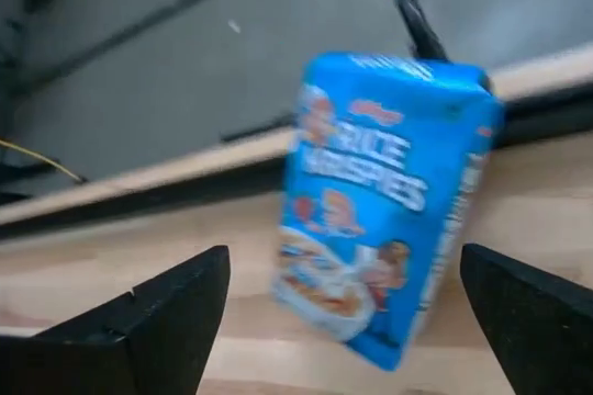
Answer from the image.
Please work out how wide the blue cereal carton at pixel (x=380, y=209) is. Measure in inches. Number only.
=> 3
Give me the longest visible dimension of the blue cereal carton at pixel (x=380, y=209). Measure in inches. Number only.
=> 5
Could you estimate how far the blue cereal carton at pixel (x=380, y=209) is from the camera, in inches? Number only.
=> 6
